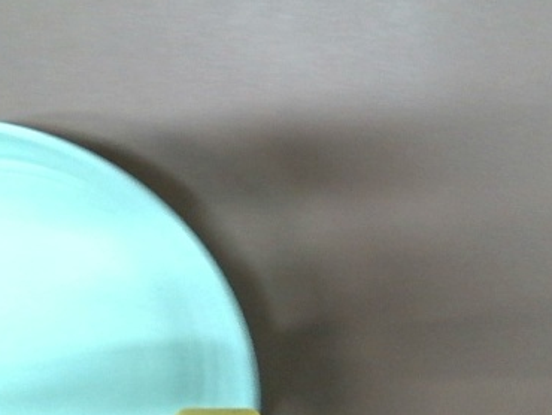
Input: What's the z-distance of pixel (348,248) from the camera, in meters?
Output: 0.212 m
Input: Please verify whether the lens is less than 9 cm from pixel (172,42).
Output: no
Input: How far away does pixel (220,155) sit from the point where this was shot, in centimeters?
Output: 20.6 cm
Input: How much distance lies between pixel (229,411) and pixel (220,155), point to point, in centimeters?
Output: 9.1 cm
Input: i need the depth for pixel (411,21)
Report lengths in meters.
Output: 0.196 m
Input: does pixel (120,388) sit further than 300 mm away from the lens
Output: no
